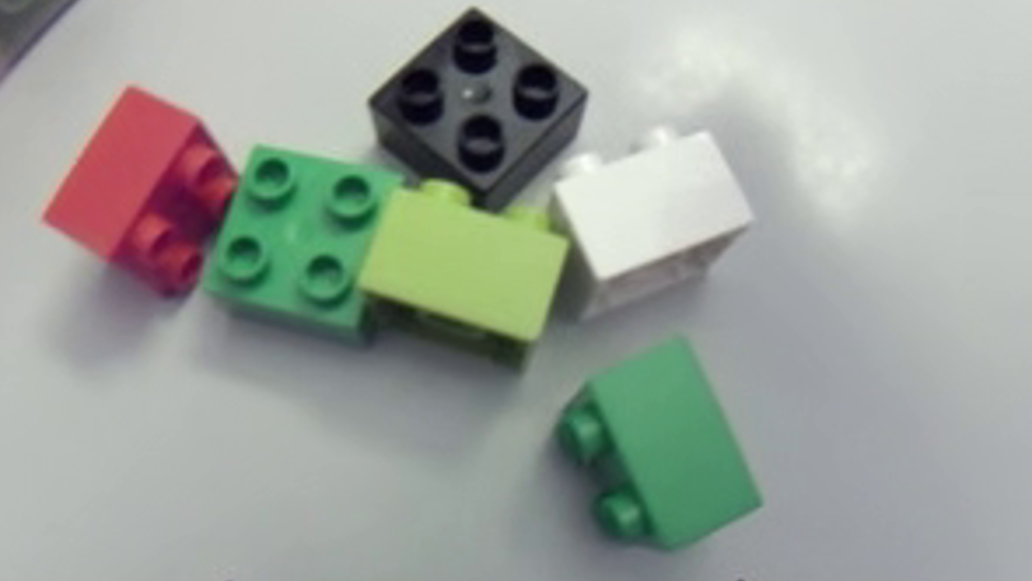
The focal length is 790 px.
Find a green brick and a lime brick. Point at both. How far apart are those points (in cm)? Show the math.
Green brick: at (645, 432), depth: about 12.7 cm
Lime brick: at (460, 271), depth: about 13.0 cm
Offset in the image plane: about 4.0 cm
Depth offset = 13.0 - 12.7 = 0.3 cm
Straight-line distance = sqrt(offset in the image plane^2 + depth offset^2) = sqrt(4.0^2 + 0.3^2) = 4.0 cm
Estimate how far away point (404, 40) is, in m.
0.169
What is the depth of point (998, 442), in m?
0.160
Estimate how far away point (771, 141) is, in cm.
16.7
